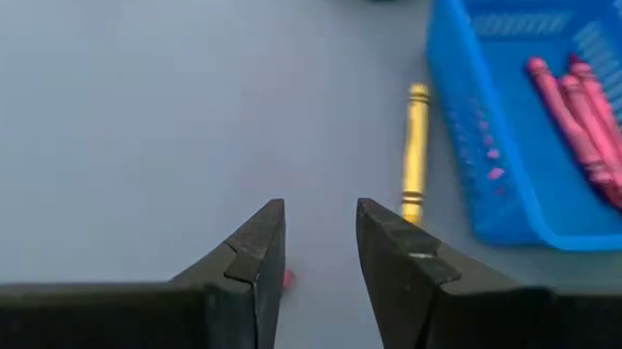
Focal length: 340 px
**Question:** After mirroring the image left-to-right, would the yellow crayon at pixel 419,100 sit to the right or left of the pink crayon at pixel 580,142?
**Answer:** Right.

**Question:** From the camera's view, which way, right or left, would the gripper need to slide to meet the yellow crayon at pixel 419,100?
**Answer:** Right.

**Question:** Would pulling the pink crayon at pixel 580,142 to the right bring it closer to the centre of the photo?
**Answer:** No.

